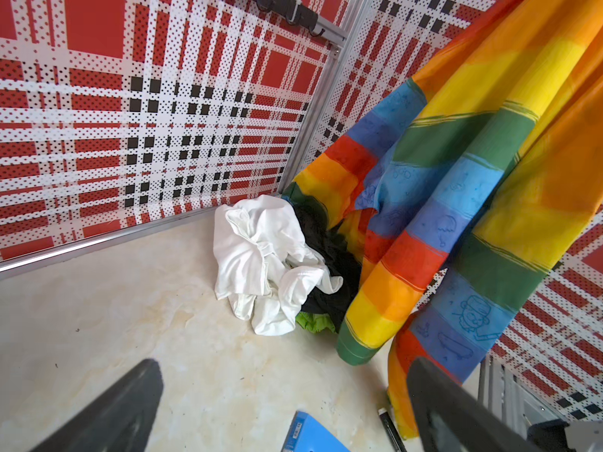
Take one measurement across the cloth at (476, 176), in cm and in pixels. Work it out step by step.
Real size ~ 29.4 cm
Endpoints: (386, 97), (563, 253)
Apparent size = sqrt((563 - 386)**2 + (253 - 97)**2) = 236 px
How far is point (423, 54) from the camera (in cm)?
59.9
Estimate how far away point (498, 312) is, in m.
0.29
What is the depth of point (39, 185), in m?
0.41
